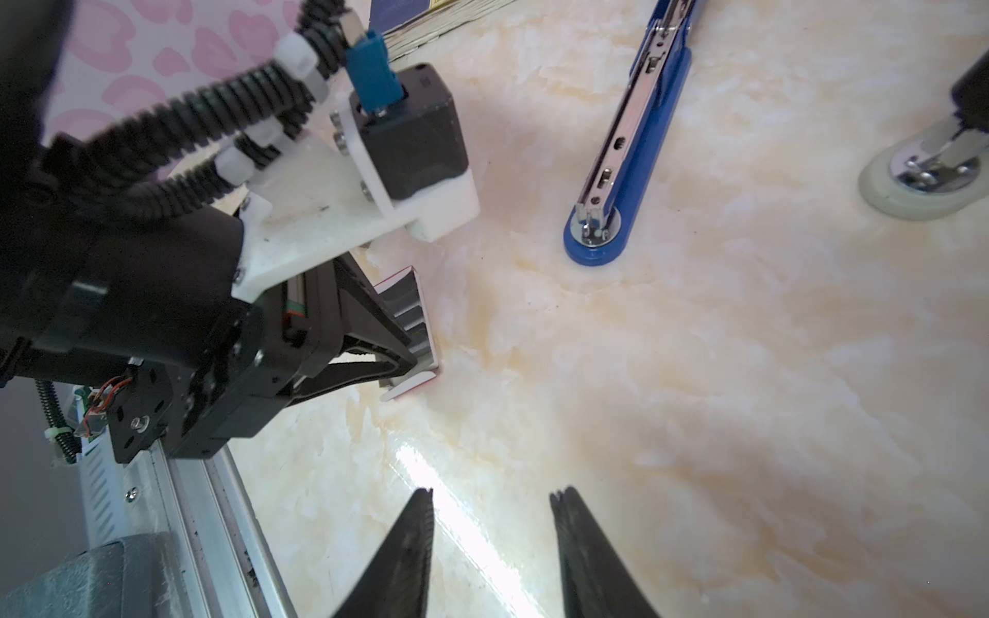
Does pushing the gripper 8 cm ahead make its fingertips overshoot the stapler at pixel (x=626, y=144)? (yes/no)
No.
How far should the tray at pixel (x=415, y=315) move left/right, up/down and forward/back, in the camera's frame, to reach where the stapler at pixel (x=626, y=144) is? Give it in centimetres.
Right by 12.6 cm; up by 9.1 cm; back by 3.3 cm.
